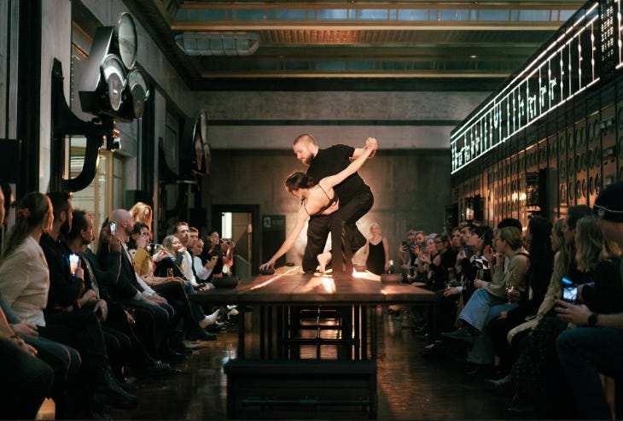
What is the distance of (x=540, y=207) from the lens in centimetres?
924

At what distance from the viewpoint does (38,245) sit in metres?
3.44

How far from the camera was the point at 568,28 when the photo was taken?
7.94 meters

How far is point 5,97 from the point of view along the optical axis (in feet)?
19.6

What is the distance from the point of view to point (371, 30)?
12367 mm

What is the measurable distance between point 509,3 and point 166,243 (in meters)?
6.98

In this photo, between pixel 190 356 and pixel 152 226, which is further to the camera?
pixel 152 226

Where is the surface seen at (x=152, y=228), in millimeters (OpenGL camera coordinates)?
(-2490, -280, -11625)

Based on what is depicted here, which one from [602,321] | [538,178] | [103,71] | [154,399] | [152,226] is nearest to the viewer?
[602,321]

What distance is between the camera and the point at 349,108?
16.7 metres

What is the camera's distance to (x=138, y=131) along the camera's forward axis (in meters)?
11.2

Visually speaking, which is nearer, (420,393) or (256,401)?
(256,401)

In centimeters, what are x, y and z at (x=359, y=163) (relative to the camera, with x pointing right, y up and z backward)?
(31, 30, -480)

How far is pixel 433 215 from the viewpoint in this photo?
17.2 meters

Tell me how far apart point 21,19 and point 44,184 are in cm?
144

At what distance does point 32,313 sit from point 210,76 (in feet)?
42.8

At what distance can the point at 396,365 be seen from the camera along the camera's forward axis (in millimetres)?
6008

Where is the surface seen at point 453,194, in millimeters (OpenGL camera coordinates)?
(3146, 359, -16453)

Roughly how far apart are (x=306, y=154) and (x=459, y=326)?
210 cm

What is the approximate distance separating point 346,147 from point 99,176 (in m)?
5.32

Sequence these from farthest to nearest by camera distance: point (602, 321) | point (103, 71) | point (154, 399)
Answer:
point (103, 71)
point (154, 399)
point (602, 321)

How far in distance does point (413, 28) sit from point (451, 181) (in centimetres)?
591
